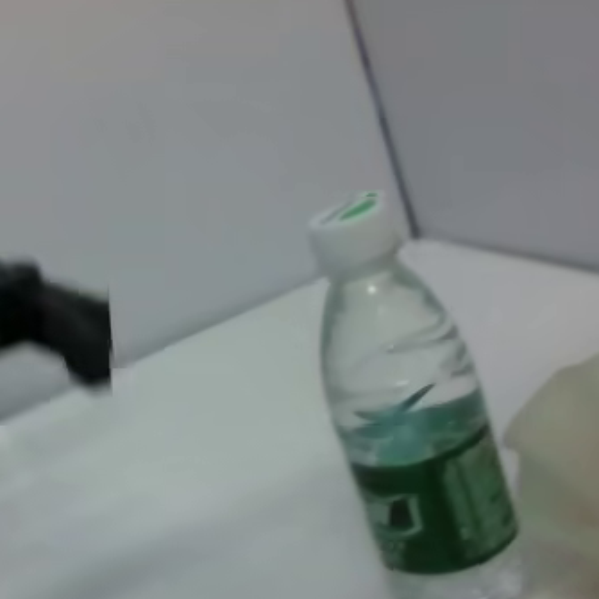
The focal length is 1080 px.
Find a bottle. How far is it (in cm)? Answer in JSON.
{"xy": [401, 383], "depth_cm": 40.9}
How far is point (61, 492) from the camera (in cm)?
71.3
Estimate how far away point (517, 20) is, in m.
0.706
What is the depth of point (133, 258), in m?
0.900
